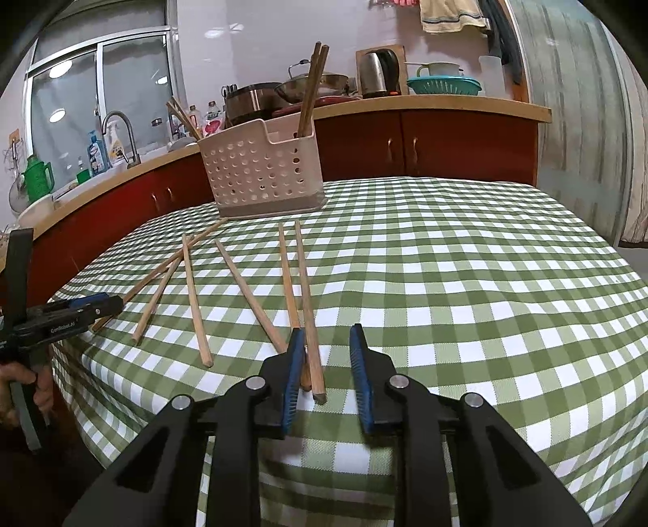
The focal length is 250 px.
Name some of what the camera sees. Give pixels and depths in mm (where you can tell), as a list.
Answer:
- kettle (379, 73): 647 mm
- holder (263, 170): 320 mm
- curtain (583, 101)

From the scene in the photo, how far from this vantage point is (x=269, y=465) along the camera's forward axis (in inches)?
3.32

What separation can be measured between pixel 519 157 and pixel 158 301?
749 mm

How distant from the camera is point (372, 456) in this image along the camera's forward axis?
3.19 inches

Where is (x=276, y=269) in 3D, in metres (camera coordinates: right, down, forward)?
(-0.044, -0.004, 0.221)

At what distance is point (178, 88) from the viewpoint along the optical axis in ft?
3.523

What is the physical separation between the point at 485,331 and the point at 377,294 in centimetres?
7.6

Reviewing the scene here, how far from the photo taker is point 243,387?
71 millimetres

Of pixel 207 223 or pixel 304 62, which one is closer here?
pixel 207 223

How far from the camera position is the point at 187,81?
1.045m

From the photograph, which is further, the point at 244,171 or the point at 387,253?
the point at 244,171

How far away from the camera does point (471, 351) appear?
113mm

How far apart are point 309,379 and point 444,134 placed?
0.646 m

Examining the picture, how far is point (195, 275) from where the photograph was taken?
0.778 feet

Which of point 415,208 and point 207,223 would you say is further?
point 207,223

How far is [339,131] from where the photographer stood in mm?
663

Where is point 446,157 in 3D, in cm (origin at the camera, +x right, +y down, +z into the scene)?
(31.3, -30.4, 54.3)

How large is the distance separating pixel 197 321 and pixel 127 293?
0.149 m
